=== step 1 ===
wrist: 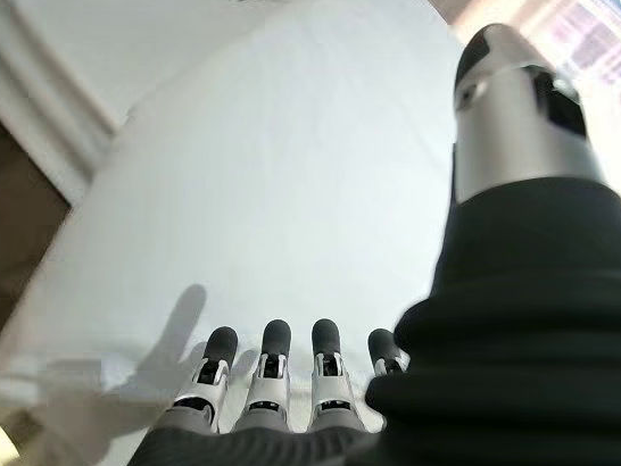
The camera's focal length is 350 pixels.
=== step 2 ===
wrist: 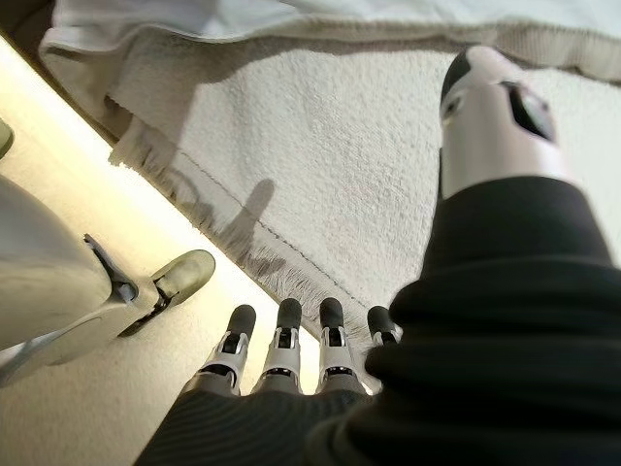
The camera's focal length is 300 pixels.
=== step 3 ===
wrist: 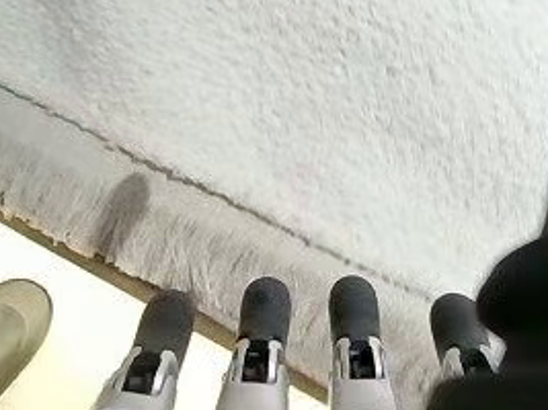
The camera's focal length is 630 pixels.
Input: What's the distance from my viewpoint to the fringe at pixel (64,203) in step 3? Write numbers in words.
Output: Three hundred forty-three millimetres
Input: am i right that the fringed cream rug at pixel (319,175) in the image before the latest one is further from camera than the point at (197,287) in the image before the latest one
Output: No
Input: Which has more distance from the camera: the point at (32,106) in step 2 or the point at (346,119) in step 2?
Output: The point at (32,106) in step 2
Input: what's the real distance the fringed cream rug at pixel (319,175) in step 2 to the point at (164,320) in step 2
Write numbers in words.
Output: Three hundred fifty-five millimetres
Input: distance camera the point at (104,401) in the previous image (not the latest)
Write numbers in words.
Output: Four hundred twenty-four millimetres
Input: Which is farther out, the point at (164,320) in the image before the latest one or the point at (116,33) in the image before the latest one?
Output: The point at (164,320) in the image before the latest one
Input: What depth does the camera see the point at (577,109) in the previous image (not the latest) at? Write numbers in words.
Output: Two hundred fifty-four millimetres
